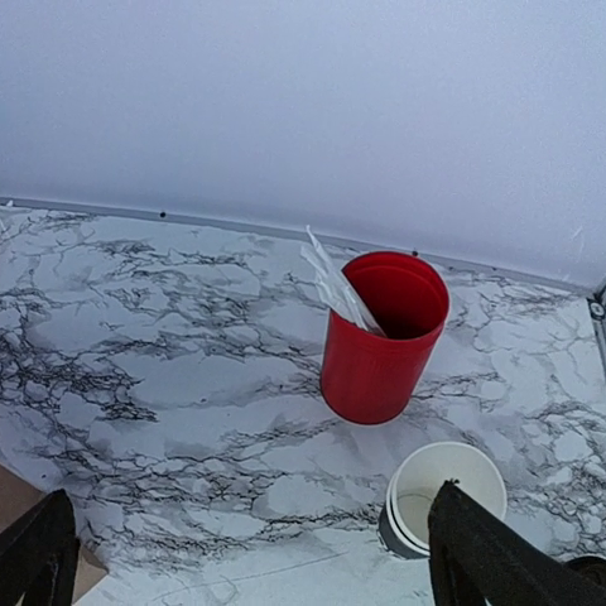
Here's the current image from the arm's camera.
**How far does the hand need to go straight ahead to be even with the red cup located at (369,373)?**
24.0 cm

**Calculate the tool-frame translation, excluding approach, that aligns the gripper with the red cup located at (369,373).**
10.6 cm to the right, 13.1 cm down

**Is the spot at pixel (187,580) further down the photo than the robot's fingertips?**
yes

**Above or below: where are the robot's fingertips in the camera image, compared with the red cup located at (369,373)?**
below

